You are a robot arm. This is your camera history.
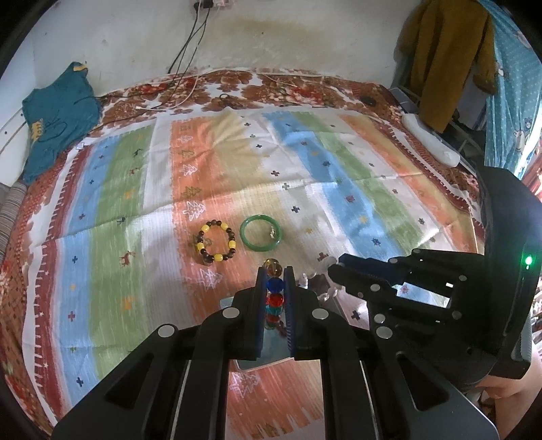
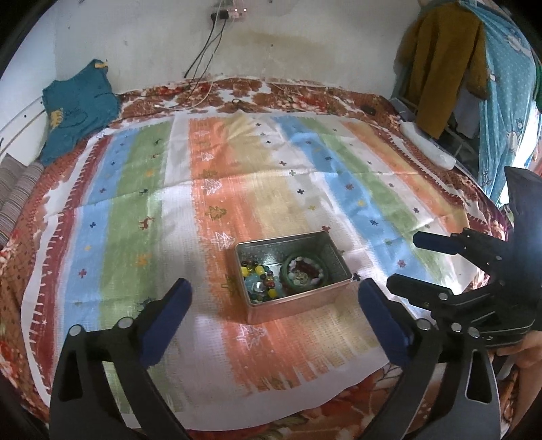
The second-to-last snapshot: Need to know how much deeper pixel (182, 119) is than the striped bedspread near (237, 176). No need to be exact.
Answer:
13 cm.
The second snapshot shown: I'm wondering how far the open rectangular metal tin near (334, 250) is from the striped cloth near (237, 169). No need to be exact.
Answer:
Straight line: 30 cm.
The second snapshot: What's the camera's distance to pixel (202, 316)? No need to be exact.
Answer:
Estimated at 25 cm.
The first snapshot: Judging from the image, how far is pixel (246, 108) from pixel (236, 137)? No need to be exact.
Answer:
I'd say 22 cm.
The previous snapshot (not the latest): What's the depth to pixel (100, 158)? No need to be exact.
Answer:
Depth: 42 cm.
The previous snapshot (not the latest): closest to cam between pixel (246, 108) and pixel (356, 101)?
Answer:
Looks like pixel (246, 108).
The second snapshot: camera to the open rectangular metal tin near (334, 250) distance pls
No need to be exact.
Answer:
29 cm, roughly.
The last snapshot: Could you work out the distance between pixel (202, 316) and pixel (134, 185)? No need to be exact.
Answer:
My estimate is 33 cm.
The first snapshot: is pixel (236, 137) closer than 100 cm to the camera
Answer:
Yes
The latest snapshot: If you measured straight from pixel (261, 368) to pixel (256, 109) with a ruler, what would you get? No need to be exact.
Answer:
Straight line: 86 cm.
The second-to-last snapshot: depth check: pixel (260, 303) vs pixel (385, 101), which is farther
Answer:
Pixel (385, 101) is farther.
